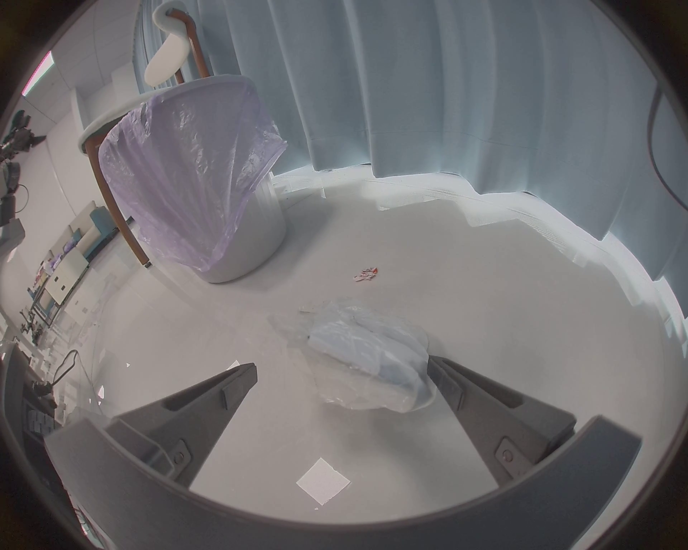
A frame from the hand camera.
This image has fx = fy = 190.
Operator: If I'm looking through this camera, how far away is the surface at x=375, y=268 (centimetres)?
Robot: Approximately 22.7 centimetres.
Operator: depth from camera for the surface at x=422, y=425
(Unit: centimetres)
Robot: I'd estimate 10.4 centimetres.
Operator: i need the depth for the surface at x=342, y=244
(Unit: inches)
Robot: 10.8 inches or so.
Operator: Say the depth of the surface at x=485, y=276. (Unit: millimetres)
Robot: Looks like 186 millimetres.
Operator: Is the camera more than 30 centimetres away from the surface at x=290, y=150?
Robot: yes
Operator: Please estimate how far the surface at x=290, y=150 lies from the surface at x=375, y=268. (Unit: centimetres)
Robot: The distance is about 53.4 centimetres.
